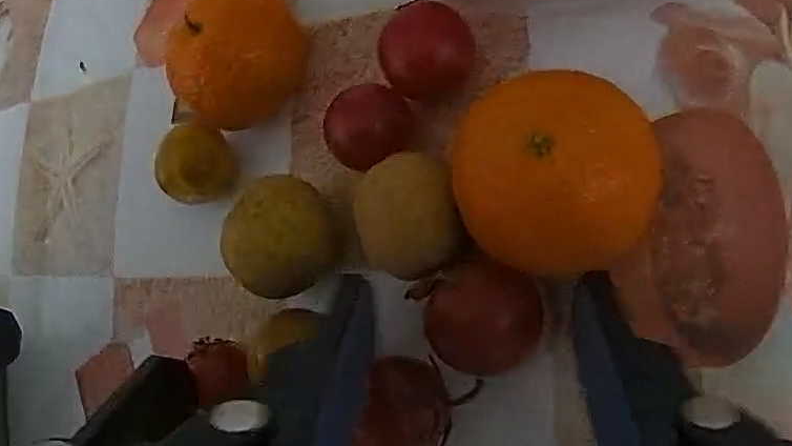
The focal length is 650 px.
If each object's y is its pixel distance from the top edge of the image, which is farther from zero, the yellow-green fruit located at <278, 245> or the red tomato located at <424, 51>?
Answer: the yellow-green fruit
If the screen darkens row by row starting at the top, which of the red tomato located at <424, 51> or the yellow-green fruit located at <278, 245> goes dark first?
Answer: the red tomato
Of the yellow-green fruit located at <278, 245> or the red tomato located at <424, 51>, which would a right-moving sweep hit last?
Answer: the red tomato
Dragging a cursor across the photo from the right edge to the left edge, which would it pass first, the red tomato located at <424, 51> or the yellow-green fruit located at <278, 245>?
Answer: the red tomato
